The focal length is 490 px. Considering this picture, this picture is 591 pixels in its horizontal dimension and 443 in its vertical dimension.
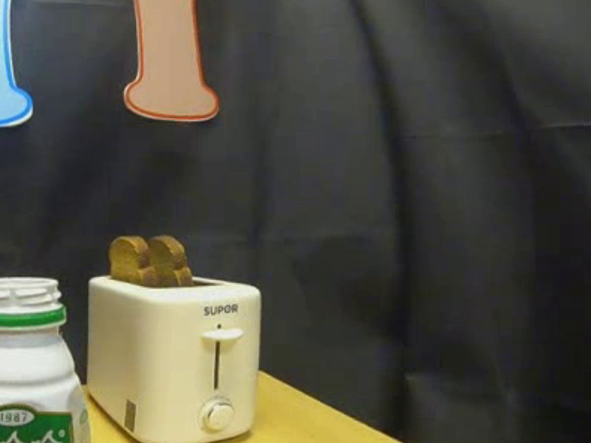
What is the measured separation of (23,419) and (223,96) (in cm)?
63.2

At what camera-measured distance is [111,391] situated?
424 mm

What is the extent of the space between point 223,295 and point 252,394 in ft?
0.377

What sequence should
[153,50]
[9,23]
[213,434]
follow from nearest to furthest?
[213,434] → [9,23] → [153,50]

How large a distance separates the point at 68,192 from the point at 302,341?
423 millimetres

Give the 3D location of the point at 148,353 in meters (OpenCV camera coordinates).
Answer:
(-0.118, 0.126, 0.375)

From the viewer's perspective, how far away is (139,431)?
375 millimetres

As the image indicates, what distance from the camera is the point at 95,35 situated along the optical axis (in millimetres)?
578

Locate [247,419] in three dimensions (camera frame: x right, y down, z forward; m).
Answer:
(-0.031, 0.207, 0.421)

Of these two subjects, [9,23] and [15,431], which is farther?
[9,23]

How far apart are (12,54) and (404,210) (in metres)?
0.600

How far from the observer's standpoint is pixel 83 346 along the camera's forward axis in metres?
0.536

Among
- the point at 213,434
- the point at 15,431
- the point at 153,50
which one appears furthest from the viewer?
the point at 153,50

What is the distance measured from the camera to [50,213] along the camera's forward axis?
0.520m

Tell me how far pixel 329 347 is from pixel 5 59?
25.50 inches

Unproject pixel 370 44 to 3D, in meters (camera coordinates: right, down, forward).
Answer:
(0.165, -0.333, 0.787)

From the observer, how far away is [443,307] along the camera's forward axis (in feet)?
2.187

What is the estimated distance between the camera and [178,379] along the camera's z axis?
0.374 meters

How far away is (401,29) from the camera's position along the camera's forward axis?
29.55 inches

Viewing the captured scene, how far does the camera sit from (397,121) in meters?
0.752

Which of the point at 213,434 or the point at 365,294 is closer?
the point at 213,434

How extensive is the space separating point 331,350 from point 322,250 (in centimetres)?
16.8
